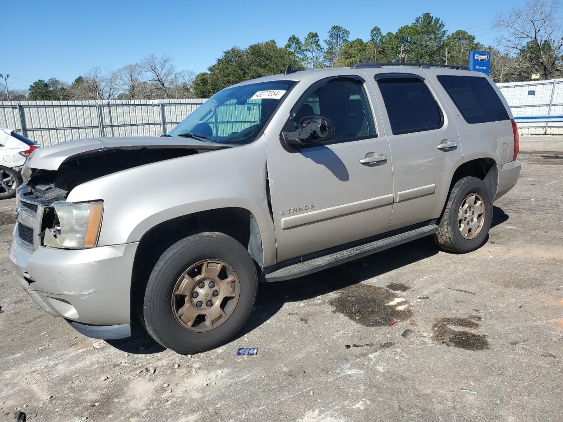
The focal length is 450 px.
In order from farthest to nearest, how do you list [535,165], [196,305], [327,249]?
1. [535,165]
2. [327,249]
3. [196,305]

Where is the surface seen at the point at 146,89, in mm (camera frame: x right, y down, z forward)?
(-19434, -17538, 64188)

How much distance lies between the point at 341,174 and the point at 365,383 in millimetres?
1615

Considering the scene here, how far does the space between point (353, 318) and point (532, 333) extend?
1.30 m

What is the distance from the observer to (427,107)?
4434 mm

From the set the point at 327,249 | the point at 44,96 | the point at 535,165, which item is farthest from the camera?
the point at 44,96

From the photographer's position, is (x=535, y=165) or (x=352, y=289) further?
(x=535, y=165)

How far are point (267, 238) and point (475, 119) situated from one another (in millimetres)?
2871

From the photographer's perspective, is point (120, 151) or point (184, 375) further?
point (120, 151)

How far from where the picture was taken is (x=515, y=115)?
24250 millimetres

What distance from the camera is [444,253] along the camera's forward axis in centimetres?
510

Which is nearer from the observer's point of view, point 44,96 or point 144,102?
point 144,102

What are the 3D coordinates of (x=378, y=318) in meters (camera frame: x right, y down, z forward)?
(0.78, 0.86, 3.59)

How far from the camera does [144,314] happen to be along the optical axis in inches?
114

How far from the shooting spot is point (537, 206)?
7.18m

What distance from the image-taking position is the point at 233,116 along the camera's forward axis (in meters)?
3.92

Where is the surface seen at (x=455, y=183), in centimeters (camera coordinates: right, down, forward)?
(184, -29, 471)

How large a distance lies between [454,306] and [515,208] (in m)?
4.21

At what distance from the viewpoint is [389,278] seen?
4449mm

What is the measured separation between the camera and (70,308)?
2812mm

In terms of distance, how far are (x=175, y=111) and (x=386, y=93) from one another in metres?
17.8

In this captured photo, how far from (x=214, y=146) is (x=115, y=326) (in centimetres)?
138

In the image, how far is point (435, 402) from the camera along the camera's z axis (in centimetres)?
254
